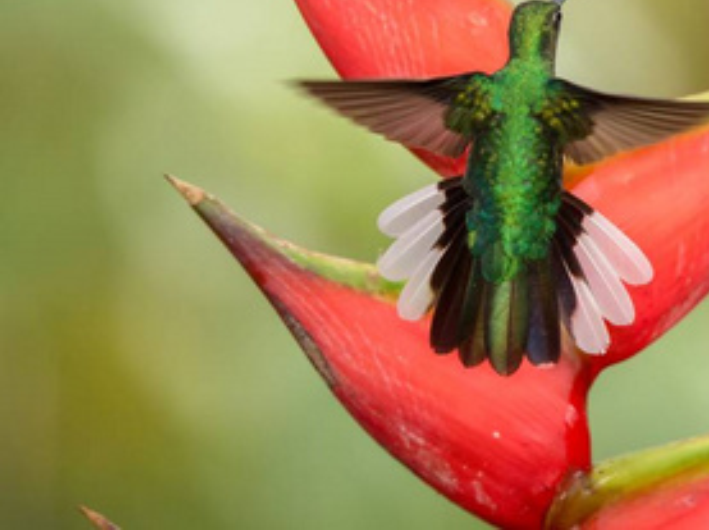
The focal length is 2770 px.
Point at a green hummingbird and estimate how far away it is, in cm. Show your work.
Position in the image: (510, 200)
Edge pixels: (515, 11), (515, 369)
Span in the image = 369 - 11 = 358 px
Real span ~ 9.8 cm
Distance from the camera = focal length * real span / span in the image = 2770 * 9.8 / 358 = 75.8 cm
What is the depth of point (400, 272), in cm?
73.6
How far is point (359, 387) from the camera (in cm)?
73.0
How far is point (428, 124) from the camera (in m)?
0.763
